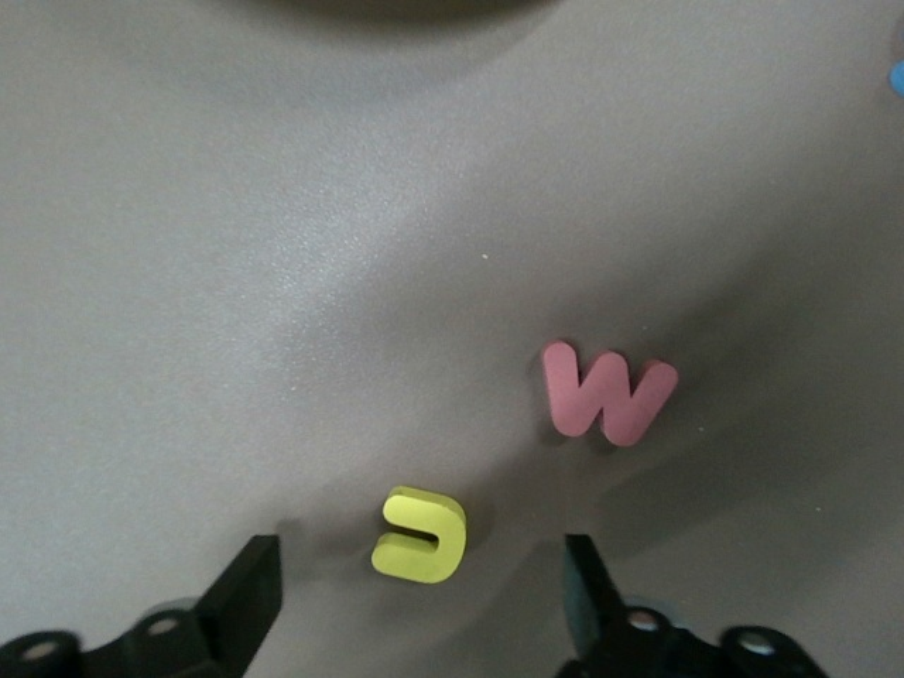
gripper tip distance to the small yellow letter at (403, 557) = 0.015 m
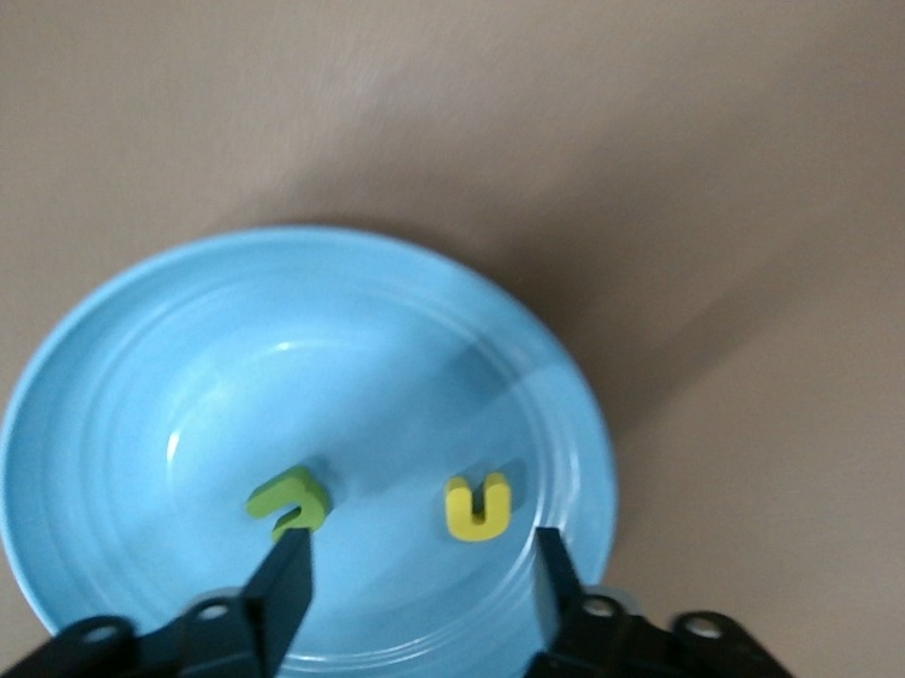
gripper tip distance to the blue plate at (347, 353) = 0.067 m
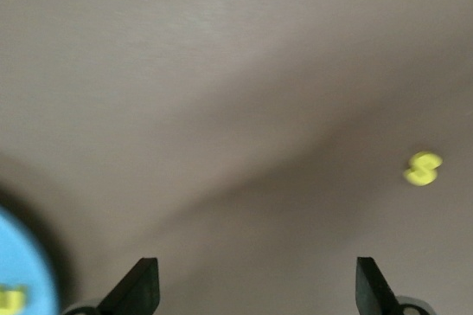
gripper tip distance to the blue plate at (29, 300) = 0.214 m
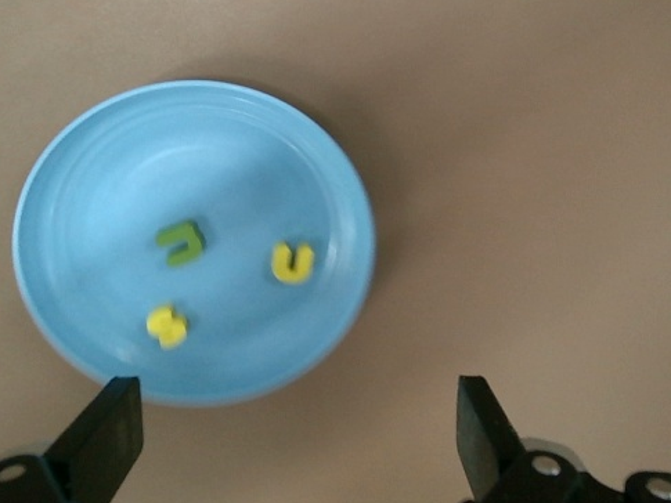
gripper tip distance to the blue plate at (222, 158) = 0.172 m
